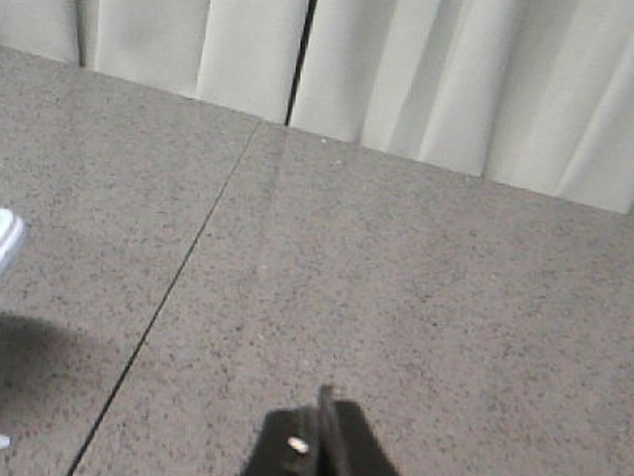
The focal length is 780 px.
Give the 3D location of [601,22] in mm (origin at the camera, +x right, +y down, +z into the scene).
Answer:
(233, -176, 653)

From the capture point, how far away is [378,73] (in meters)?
0.698

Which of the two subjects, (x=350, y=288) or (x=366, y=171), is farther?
(x=366, y=171)

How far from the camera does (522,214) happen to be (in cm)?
68.5

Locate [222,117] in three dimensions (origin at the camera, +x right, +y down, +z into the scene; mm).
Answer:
(-87, -110, 715)

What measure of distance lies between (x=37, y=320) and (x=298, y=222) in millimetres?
218

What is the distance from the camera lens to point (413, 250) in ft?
1.952

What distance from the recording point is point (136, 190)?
22.84 inches

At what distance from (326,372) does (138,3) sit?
15.88 inches

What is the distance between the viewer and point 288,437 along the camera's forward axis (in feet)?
0.329

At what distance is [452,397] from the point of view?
466 mm

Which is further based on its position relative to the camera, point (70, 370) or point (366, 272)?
point (366, 272)

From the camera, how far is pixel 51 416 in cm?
38.6

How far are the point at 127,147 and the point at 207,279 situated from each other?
0.176 meters

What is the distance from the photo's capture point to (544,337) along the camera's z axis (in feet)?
1.766

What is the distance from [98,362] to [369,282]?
0.203m

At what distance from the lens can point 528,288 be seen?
0.587m

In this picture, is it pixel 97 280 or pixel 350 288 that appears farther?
pixel 350 288

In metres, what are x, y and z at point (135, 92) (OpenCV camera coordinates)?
(-0.168, -0.134, 0.718)

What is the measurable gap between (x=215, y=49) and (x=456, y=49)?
211 mm

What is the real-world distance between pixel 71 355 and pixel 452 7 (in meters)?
0.424

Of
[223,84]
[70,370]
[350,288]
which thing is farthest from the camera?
[223,84]

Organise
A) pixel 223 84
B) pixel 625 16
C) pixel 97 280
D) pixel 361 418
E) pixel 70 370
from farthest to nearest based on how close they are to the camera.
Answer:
pixel 223 84, pixel 625 16, pixel 97 280, pixel 70 370, pixel 361 418
